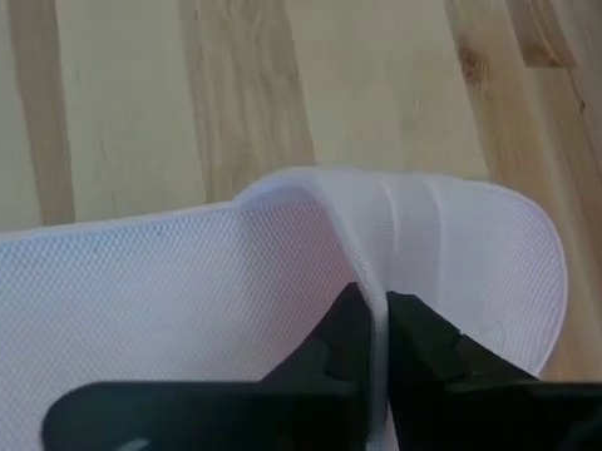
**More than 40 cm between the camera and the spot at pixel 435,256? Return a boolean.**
false

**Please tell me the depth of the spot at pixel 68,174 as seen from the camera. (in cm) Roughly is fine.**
The range from the camera to the spot at pixel 68,174 is 15 cm.

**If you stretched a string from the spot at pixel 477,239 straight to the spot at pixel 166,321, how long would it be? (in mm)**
The spot at pixel 166,321 lies at a distance from the spot at pixel 477,239 of about 118 mm.

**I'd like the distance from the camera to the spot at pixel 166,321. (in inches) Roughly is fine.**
The depth of the spot at pixel 166,321 is 5 in.

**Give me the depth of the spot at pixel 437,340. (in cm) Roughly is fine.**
The estimated depth of the spot at pixel 437,340 from the camera is 7 cm.

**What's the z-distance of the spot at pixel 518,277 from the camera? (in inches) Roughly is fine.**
The camera is separated from the spot at pixel 518,277 by 6 in.

